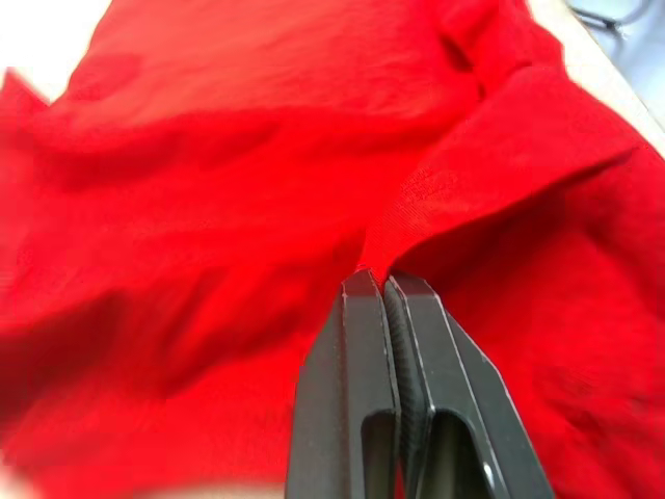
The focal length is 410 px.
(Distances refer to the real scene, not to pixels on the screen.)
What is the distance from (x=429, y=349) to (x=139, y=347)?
3.41 inches

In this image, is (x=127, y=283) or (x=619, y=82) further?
(x=619, y=82)

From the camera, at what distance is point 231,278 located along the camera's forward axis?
0.391 ft

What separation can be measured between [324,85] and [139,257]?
10.7cm

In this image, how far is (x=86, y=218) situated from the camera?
146mm

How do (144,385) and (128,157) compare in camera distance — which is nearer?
(144,385)

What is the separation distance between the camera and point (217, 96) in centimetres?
17.7

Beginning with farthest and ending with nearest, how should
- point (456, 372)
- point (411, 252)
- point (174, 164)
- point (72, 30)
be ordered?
point (72, 30)
point (174, 164)
point (411, 252)
point (456, 372)

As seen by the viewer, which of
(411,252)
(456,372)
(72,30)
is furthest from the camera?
(72,30)

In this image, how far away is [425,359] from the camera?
6.3 centimetres

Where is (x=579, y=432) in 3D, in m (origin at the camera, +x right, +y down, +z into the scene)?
(0.054, 0.040, 0.088)

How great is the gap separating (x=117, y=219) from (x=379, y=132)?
0.336 feet

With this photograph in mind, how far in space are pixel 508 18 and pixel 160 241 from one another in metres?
0.171

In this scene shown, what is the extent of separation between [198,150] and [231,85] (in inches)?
1.66

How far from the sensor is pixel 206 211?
0.143 m

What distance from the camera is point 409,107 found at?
0.551 ft

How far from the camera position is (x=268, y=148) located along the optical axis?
0.523ft

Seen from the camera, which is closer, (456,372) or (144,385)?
(456,372)

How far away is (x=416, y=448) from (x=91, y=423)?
0.092 m

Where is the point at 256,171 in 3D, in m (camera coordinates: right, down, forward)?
(-0.029, -0.029, 0.154)

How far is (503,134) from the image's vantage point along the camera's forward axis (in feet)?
0.378

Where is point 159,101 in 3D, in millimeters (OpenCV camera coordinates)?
(-77, -65, 180)

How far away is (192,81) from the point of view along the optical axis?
190 millimetres
